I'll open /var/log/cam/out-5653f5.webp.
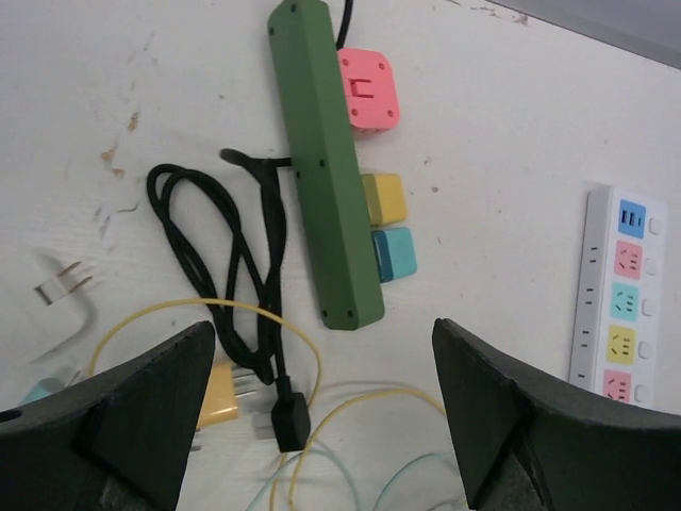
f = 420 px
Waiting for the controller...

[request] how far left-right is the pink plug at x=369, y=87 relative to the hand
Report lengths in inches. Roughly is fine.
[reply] right 1 inch
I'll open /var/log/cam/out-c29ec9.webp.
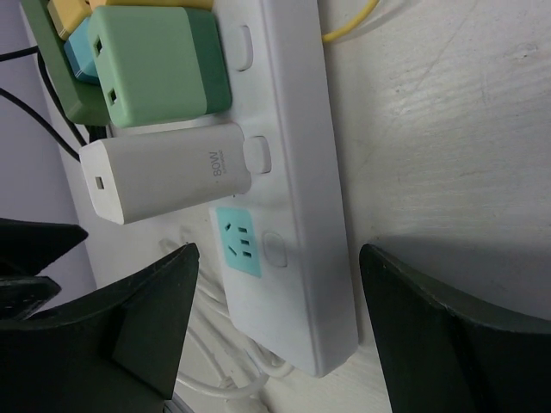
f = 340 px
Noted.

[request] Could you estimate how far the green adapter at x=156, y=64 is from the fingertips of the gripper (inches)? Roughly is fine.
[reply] 4 inches
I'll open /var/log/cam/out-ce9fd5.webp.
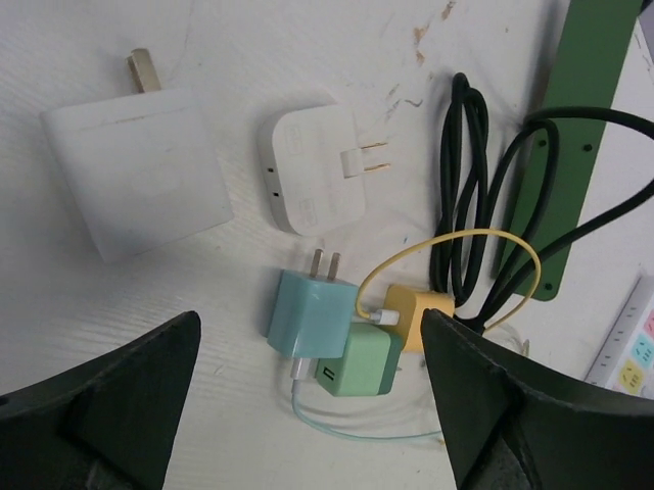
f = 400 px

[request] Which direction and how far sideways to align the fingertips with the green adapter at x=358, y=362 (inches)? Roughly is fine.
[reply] right 1 inch
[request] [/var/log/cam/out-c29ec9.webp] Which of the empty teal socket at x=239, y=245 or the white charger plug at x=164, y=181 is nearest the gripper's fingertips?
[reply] the empty teal socket
